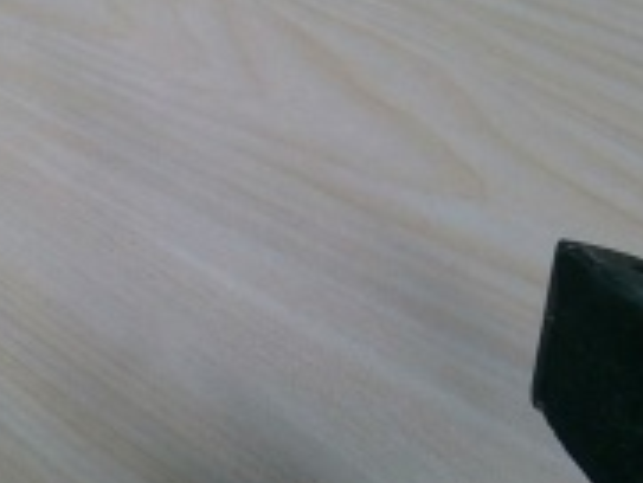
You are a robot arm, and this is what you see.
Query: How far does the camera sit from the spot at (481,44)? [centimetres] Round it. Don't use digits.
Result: twenty centimetres
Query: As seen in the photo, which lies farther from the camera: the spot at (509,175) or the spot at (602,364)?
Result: the spot at (509,175)
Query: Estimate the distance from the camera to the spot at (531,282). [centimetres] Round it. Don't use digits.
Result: seventeen centimetres
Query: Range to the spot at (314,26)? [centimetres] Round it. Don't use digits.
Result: twenty centimetres
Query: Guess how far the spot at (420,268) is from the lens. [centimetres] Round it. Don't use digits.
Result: seventeen centimetres
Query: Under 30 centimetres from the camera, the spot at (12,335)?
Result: yes
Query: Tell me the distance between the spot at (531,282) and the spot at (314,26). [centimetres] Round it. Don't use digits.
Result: eight centimetres
